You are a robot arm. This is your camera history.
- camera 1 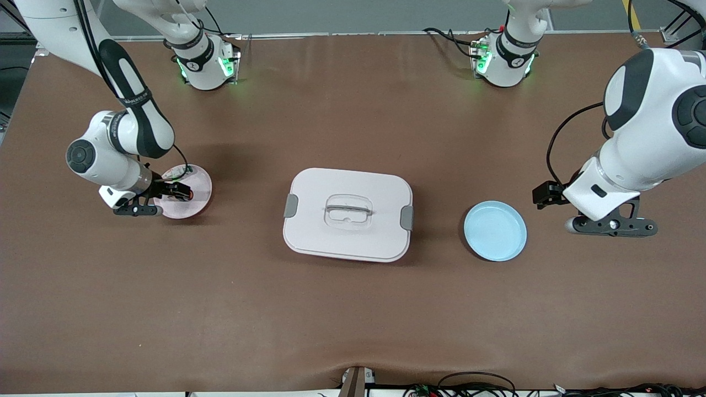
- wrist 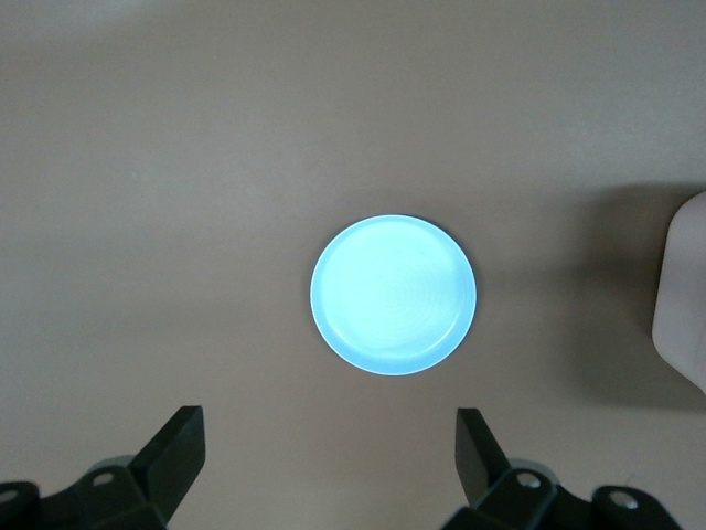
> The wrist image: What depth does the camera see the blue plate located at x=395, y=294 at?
49.3 cm from the camera.
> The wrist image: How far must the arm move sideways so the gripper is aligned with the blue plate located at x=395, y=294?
Around 5.5 cm right.
